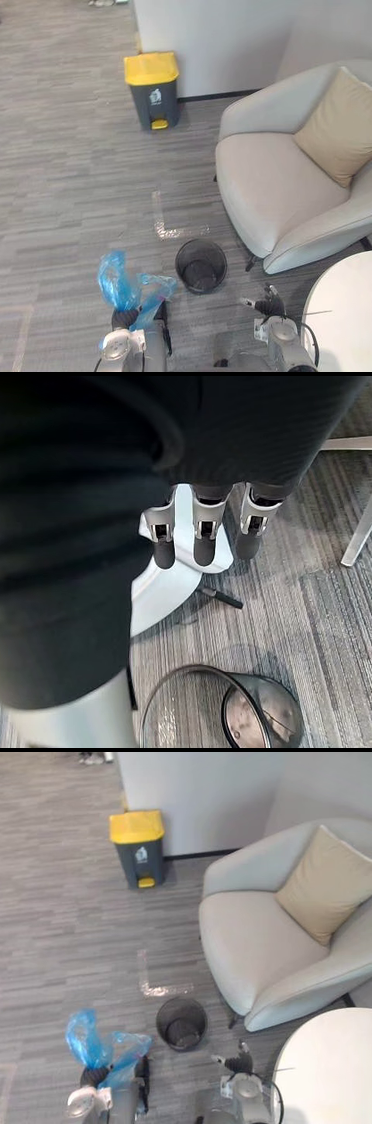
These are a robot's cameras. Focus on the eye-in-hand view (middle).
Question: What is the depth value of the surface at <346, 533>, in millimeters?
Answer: It's about 546 millimeters away.

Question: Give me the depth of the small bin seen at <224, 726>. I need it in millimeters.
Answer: 565 millimeters, roughly.

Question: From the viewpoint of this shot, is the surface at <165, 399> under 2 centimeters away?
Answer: no

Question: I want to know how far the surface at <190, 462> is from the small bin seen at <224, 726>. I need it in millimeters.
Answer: I get 634 millimeters.

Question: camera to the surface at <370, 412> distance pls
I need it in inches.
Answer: About 22.5 inches from the camera.

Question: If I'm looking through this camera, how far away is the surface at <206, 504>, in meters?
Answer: 0.131 meters or so.

